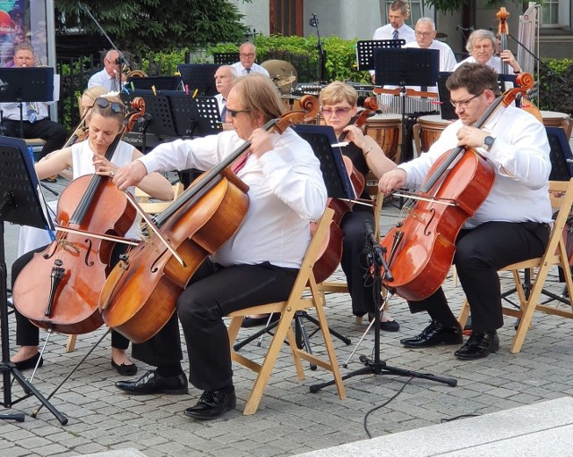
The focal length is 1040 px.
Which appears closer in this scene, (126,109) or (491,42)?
(126,109)

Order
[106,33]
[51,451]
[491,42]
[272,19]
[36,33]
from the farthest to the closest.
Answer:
[272,19]
[106,33]
[36,33]
[491,42]
[51,451]

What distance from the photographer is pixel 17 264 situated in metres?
5.25

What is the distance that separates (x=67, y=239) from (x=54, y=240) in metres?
0.25

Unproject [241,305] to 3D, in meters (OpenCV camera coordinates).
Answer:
(-0.19, 0.33, 4.42)

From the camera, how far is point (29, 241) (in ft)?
18.7

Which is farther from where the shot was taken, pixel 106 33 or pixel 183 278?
pixel 106 33

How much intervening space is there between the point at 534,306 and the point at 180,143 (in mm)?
2066

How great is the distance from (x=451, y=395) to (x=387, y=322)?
124 cm

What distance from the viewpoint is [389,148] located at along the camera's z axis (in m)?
9.41

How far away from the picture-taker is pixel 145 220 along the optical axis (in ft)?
14.3

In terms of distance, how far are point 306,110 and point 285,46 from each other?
13.2 m

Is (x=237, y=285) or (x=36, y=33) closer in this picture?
(x=237, y=285)

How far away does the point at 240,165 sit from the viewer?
14.9ft

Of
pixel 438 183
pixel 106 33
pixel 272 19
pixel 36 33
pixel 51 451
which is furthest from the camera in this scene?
pixel 272 19

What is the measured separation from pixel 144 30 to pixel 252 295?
12.0 metres

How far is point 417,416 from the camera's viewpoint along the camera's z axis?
450 cm

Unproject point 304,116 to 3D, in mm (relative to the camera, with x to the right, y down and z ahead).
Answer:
(76, -464, 4328)

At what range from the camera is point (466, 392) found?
15.9 ft

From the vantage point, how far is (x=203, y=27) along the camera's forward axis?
52.1 ft

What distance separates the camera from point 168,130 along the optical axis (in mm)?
8617

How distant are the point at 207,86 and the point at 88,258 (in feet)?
19.6

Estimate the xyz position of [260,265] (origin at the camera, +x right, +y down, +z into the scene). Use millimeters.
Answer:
(-110, 159, 4508)
